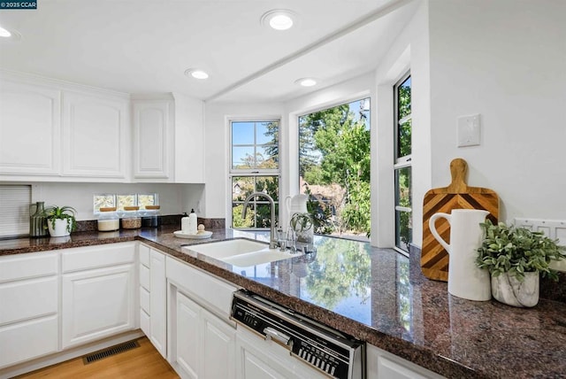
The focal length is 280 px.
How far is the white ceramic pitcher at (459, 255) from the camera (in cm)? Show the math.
Opposite edges: (458, 208), (461, 298)
Actual size ≈ 31.0 cm
Apparent size = √((461 - 458)² + (298 - 208)²) = 90 px
Distance = focal length × actual size / apparent size = 280 × 31.0 / 90 = 96.4 cm
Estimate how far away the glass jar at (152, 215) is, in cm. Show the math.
Opposite edges: (150, 204), (150, 227)
Actual size ≈ 23.7 cm
Apparent size = 227 - 204 = 23 px
Distance = focal length × actual size / apparent size = 280 × 23.7 / 23 = 288.5 cm
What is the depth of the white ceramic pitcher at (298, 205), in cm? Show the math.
Opposite edges: (285, 200), (308, 200)
Actual size ≈ 17.8 cm
Apparent size = 308 - 285 = 23 px
Distance = focal length × actual size / apparent size = 280 × 17.8 / 23 = 216.7 cm
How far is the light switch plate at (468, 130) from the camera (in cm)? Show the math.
Opposite edges: (469, 115), (469, 146)
Actual size ≈ 12.8 cm
Apparent size = 146 - 115 = 31 px
Distance = focal length × actual size / apparent size = 280 × 12.8 / 31 = 115.6 cm
